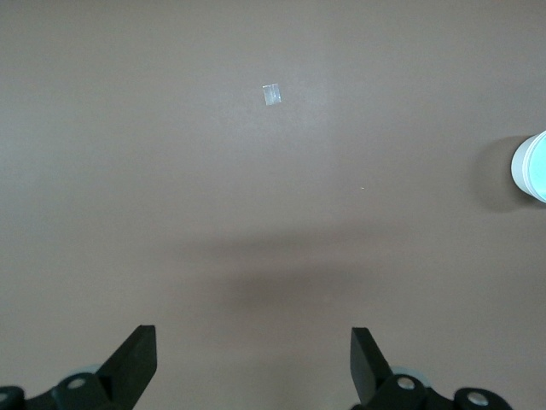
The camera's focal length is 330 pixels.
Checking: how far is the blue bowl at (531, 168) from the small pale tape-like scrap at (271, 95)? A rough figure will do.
40 cm or so.
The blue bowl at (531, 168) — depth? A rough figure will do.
That's 48 cm.
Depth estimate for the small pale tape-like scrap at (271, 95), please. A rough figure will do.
Maybe 52 cm.
